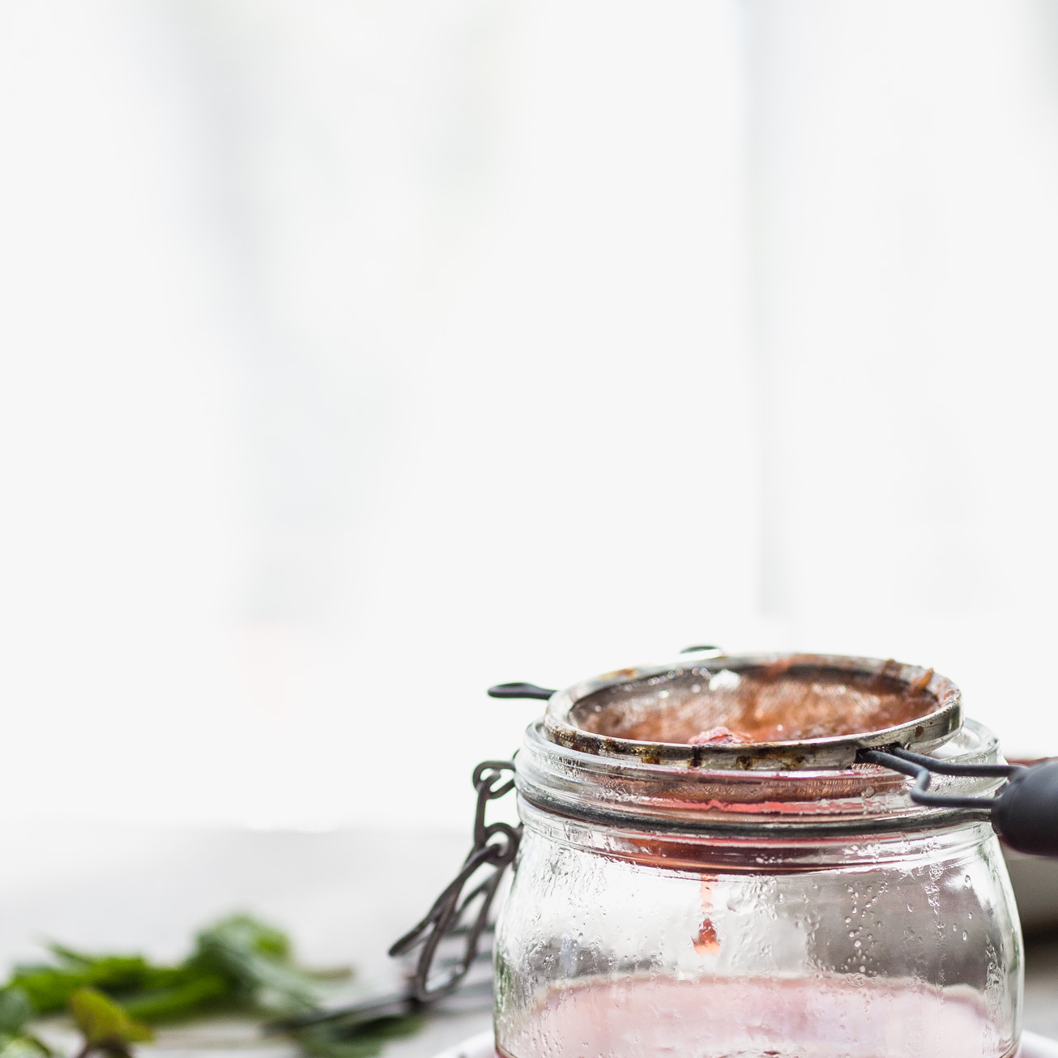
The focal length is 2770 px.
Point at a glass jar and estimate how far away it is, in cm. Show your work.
Position in the image: (753, 970)
Edge pixels: (506, 904), (1016, 1045)
Span in the image = √((1016 − 506)² + (1045 − 904)²) = 529 px
Actual span ≈ 10.8 cm
Depth = focal length × actual span / span in the image = 2770 × 10.8 / 529 = 56.6 cm
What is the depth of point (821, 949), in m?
0.569
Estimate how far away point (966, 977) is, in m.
0.571
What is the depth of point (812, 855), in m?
0.551
